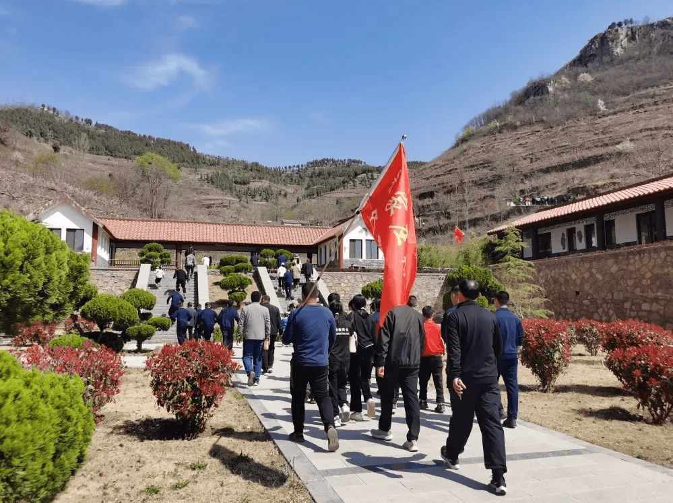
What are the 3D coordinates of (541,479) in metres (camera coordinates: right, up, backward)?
(1.77, -1.96, -4.07)

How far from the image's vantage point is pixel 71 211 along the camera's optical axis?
2691cm

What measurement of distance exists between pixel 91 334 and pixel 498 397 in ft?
33.4

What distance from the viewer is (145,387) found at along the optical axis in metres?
8.17

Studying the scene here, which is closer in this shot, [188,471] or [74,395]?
[74,395]

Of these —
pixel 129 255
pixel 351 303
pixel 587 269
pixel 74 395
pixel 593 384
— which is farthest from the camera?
pixel 129 255

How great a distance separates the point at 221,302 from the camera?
877 inches

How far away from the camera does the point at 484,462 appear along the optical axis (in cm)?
400

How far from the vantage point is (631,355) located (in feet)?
20.7

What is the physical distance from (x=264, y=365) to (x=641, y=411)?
21.8ft

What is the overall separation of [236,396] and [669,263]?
15290 millimetres

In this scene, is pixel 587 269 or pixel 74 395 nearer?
pixel 74 395

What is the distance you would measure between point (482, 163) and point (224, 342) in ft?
243

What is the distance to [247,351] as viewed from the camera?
329 inches

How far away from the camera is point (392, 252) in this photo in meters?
4.97

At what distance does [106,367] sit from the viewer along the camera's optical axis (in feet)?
17.6

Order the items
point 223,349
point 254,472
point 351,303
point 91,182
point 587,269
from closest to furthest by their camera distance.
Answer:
point 254,472
point 223,349
point 351,303
point 587,269
point 91,182

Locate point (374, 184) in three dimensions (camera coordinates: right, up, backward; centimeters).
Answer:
(42, 75, -528)

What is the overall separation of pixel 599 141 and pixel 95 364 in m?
75.7

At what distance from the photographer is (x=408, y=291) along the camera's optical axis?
4941 millimetres

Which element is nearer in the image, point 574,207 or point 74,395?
point 74,395

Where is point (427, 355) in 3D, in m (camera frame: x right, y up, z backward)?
(1.33, -1.52, -6.88)

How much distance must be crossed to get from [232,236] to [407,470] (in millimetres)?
29653
